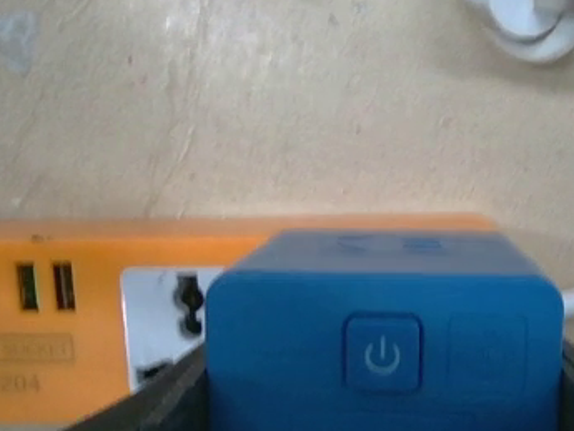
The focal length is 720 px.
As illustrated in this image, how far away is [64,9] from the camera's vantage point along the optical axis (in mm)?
213

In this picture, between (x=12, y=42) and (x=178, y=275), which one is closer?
(x=178, y=275)

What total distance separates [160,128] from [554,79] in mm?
111

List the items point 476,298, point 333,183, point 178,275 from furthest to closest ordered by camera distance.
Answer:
point 333,183
point 178,275
point 476,298

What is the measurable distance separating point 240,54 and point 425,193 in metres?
0.06

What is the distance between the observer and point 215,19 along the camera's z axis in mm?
206

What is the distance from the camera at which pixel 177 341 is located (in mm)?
187

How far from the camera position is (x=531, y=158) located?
7.66 inches

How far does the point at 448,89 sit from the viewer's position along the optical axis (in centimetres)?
19.6

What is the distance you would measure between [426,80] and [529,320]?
0.10 meters

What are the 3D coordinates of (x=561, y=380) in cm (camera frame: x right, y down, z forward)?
(4.6, 2.8, 11.6)

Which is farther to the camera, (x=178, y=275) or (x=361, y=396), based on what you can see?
(x=178, y=275)

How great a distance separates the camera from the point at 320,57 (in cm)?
20.2

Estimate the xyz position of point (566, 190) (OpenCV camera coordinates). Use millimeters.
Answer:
(78, -7, 194)

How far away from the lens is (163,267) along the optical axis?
18.4 cm

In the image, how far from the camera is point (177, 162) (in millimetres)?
213

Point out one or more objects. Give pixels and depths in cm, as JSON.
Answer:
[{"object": "blue cube adapter", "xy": [381, 378], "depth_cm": 11.6}]
